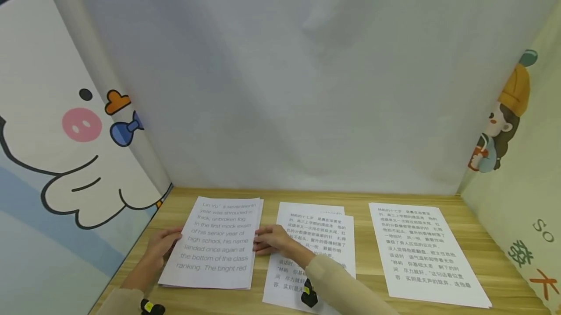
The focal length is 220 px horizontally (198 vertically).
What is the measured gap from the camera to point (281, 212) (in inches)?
28.28

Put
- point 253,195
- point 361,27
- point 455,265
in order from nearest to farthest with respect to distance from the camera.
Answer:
point 361,27 → point 455,265 → point 253,195

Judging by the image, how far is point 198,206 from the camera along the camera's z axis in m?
0.717

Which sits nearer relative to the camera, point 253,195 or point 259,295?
point 259,295

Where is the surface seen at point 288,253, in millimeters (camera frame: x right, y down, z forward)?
(10, 245, 518)

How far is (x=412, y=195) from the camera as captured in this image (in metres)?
0.780

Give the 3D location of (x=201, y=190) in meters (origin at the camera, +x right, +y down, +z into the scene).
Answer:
(-0.292, 0.126, 0.790)

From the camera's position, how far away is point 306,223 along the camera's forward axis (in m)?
0.680

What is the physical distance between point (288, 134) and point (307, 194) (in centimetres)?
25.2

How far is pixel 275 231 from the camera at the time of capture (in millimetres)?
591

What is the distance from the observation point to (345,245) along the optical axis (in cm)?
61.6

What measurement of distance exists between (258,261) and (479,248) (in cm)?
59.6

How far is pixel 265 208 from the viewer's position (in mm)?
732

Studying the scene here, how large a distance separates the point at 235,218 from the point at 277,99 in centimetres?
41.8

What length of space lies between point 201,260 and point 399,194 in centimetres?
67.0

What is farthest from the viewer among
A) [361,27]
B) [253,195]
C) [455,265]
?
[253,195]

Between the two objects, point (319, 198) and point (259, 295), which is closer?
point (259, 295)

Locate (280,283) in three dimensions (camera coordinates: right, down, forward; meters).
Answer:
(-0.009, 0.336, 0.541)

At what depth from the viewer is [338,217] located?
27.47 inches

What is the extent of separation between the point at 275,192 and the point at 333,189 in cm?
19.8

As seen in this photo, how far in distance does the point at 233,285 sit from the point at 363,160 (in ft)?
1.706

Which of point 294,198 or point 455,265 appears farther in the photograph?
point 294,198

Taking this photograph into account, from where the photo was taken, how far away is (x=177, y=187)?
2.661 ft
